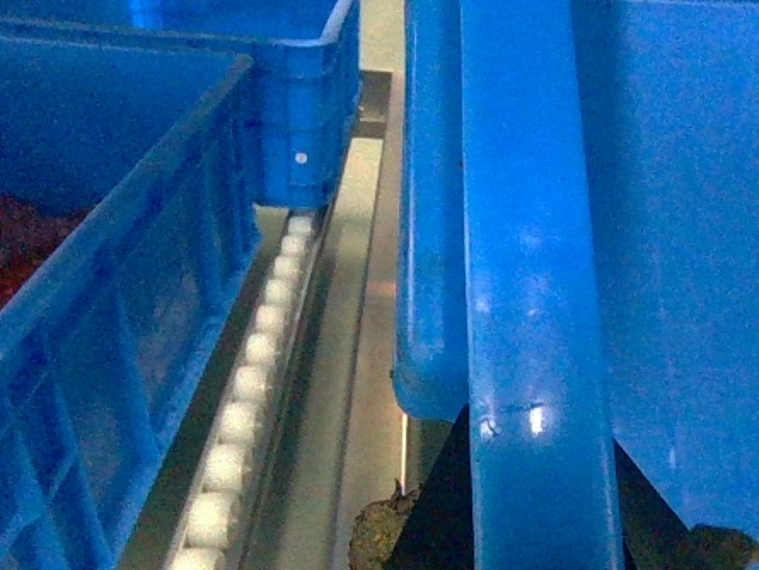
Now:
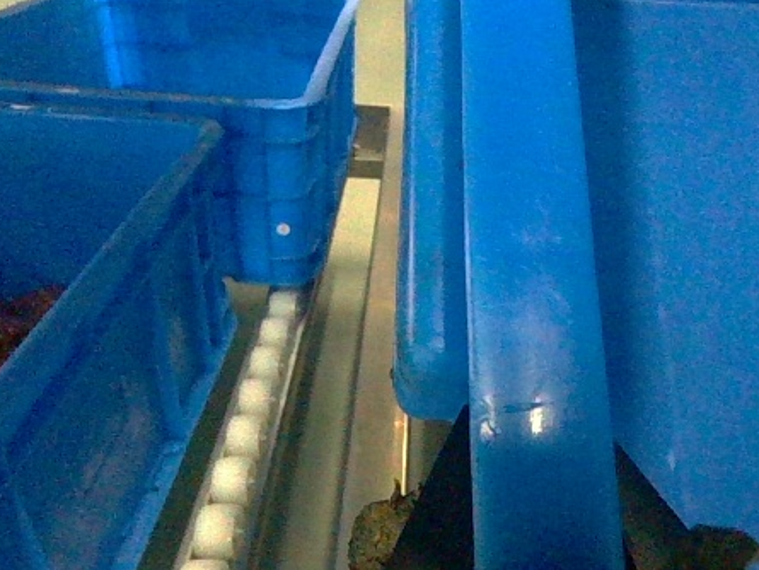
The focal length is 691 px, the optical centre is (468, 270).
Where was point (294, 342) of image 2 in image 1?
[310, 257]
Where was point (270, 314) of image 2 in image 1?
[290, 233]
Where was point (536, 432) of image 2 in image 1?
moved
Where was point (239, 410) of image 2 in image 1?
[265, 305]
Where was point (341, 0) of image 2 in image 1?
out of view
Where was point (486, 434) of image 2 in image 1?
on the gripper
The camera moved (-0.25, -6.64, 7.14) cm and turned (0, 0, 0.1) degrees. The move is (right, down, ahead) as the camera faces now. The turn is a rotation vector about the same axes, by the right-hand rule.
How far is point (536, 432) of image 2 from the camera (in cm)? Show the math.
In image 1: it moved, so can't triangulate
Estimated depth ≈ 7.0 cm
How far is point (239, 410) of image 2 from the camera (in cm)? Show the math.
In image 1: (265, 305)
Lens distortion: small
With the camera's turn undone = (265, 305) rotated by (0, 0, -0.1) degrees = (265, 305)
Parallax in y = 305 - 410 = -105 px
Pixels from centre = 305 - 270 = 35 px
Depth = (focal length * move down - pixels from centre * move ahead) / parallax = (691 * (-6.64) - 35 * 7.14) / (-105) = (-4588.24 - 249.9) / (-105) = -4838.14 / (-105) = 46.1 cm
